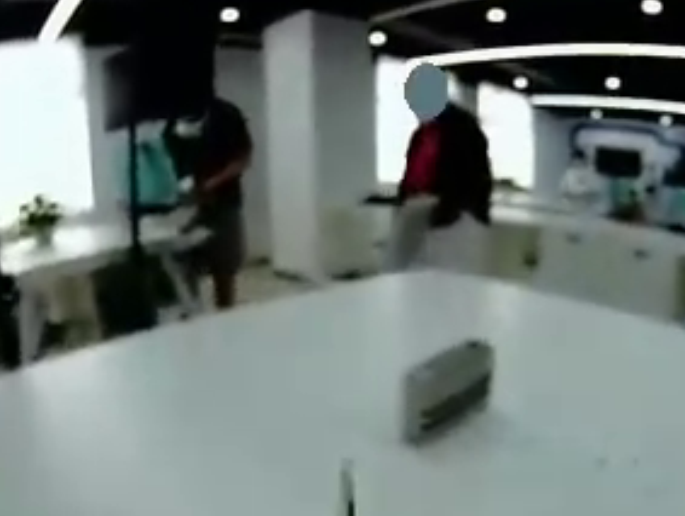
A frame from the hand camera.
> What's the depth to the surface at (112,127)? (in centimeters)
It's 182.7 cm away.
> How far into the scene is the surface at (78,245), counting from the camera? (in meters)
Close to 2.239 m.
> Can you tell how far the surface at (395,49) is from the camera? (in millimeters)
The depth is 5036 mm.
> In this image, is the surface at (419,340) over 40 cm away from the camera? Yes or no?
yes
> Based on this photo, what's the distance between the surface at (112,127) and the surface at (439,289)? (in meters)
approx 1.473 m
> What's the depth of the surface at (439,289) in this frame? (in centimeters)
Depth: 101.3 cm.
